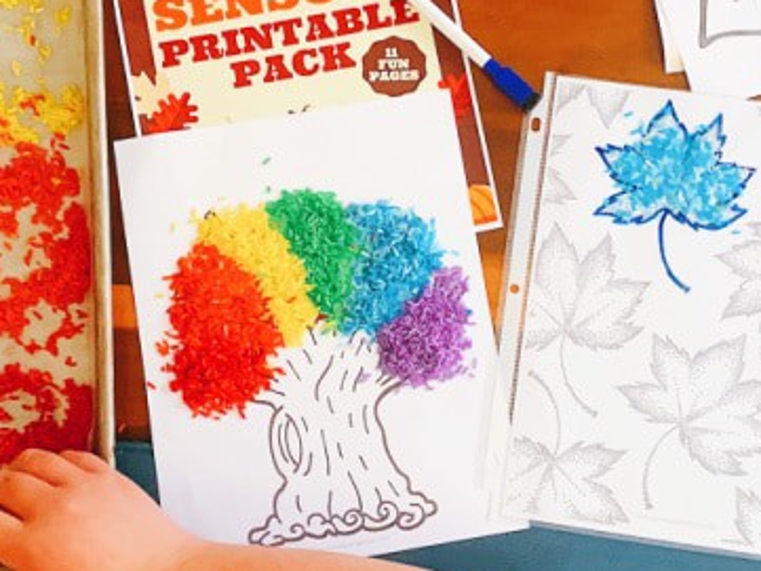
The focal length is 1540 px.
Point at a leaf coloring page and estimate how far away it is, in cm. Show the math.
Pixel: (656, 325)
Opposite edges: (627, 89), (686, 544)
Size in pixels = sqrt((686 - 627)**2 + (544 - 89)**2) = 459 px
Real size ~ 28.0 cm
Depth = focal length * real size / size in pixels = 1540 * 28.0 / 459 = 93.9 cm
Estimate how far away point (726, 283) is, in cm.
94.2
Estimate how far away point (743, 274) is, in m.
0.94
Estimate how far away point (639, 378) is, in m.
0.93
